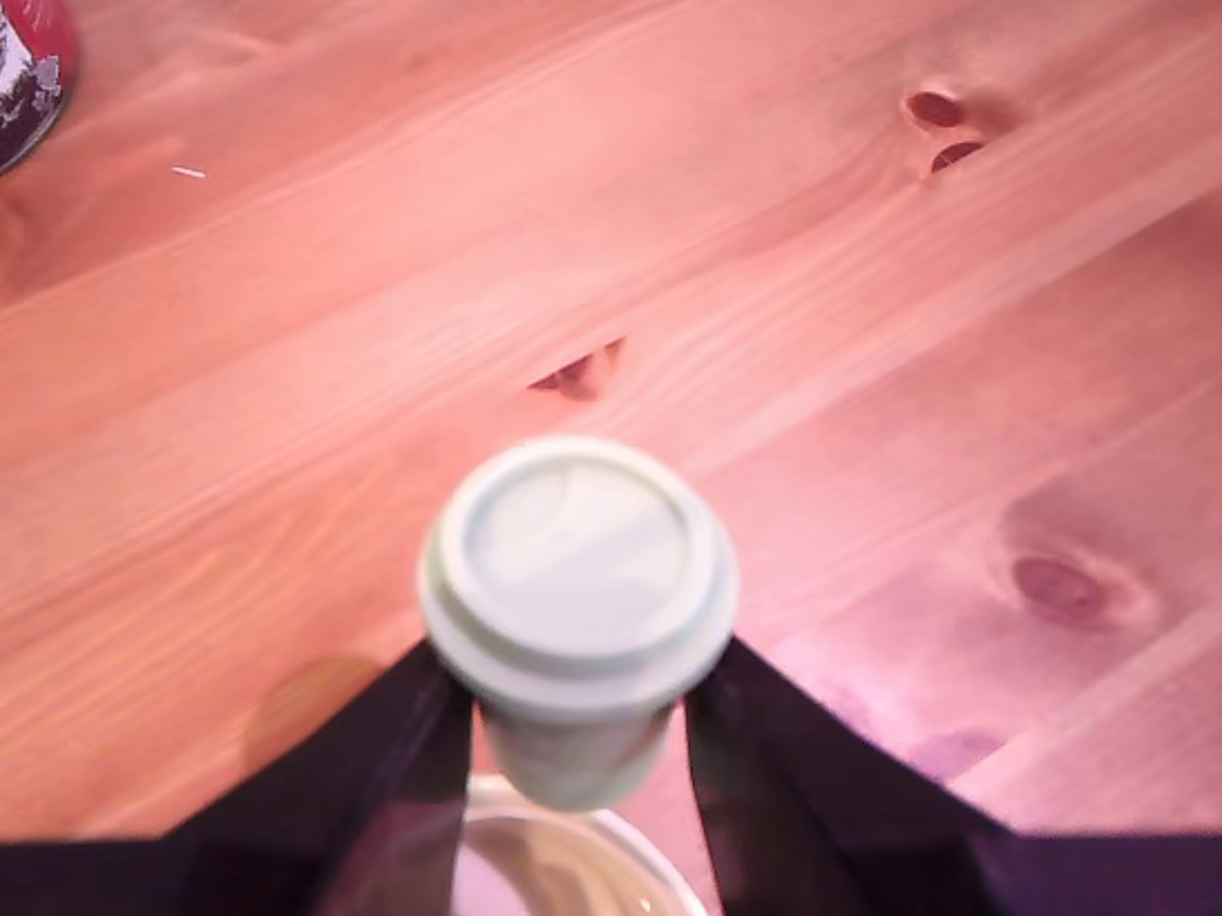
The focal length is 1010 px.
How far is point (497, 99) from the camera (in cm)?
31.4
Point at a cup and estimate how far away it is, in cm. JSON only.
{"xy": [577, 588], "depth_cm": 9.9}
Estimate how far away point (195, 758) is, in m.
0.240
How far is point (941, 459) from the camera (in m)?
0.269
